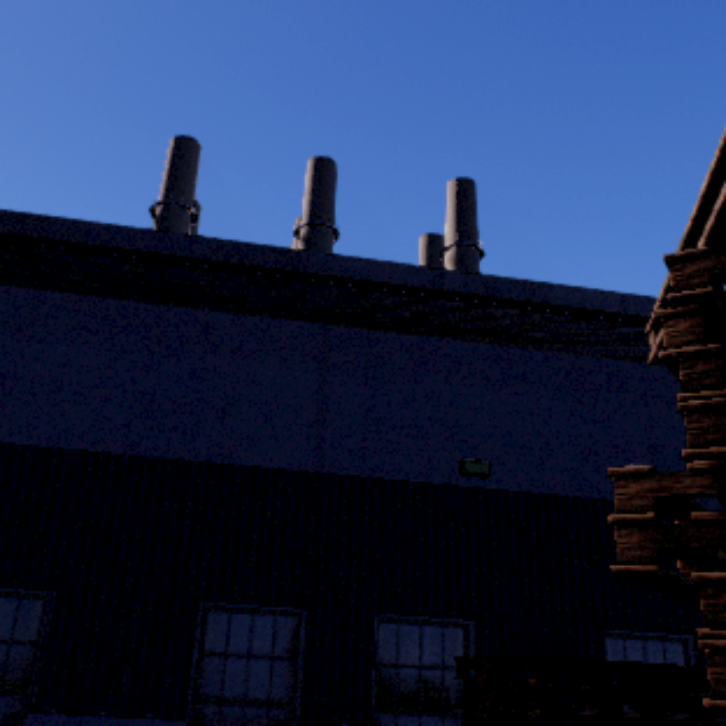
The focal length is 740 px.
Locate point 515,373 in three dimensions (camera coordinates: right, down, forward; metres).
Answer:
(2.59, 0.16, 12.79)

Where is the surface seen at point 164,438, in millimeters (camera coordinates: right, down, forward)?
(-3012, 1126, 11185)

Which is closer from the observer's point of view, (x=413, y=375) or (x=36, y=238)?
(x=36, y=238)

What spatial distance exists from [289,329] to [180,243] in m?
6.66

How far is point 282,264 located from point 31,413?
691 centimetres

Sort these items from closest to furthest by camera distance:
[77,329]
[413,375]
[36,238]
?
[36,238], [77,329], [413,375]

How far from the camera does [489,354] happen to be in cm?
1282

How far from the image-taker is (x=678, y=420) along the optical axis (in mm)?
13085

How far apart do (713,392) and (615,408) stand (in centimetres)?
1049

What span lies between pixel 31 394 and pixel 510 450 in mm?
7535

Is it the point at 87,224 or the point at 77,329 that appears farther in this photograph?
the point at 77,329

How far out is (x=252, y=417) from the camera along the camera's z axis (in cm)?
1158

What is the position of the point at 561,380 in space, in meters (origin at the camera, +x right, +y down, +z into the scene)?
(3.41, 0.28, 12.92)

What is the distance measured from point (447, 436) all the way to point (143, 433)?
4.78m

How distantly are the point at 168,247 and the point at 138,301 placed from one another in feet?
21.3

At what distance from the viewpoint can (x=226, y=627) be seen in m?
10.5

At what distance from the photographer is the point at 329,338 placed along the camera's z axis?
486 inches

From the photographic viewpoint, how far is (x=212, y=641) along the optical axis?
1044 cm

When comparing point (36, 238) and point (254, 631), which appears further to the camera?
point (254, 631)

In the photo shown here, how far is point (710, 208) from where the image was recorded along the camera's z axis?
3178 millimetres

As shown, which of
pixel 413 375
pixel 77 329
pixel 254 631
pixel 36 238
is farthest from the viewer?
pixel 413 375

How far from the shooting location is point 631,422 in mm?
12886

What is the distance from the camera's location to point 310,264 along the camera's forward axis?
18.9 feet
